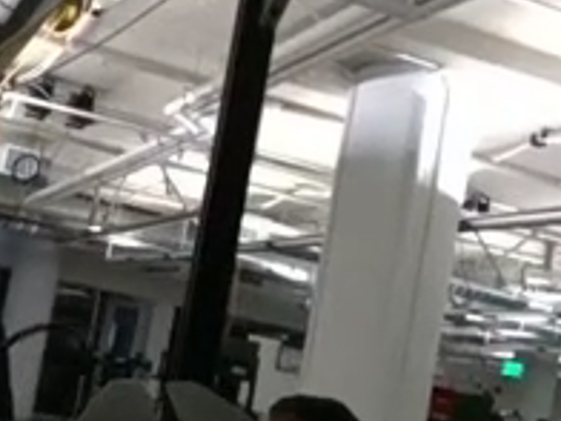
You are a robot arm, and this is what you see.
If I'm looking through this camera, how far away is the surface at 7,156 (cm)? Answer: About 516.3 cm from the camera.
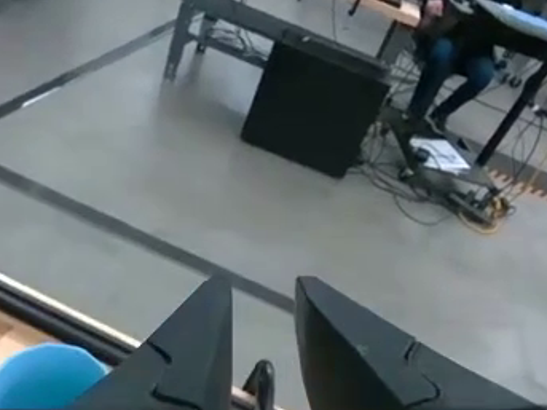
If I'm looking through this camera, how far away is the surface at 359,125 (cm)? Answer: About 256.7 cm from the camera.
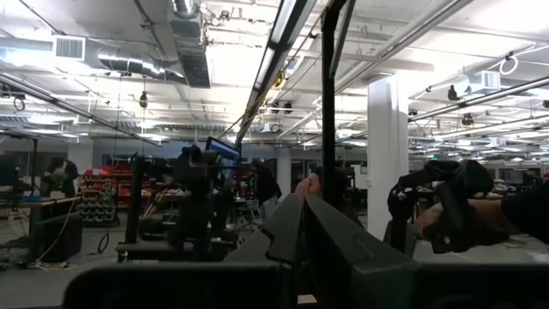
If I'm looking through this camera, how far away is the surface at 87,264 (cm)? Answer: About 355.2 cm from the camera.
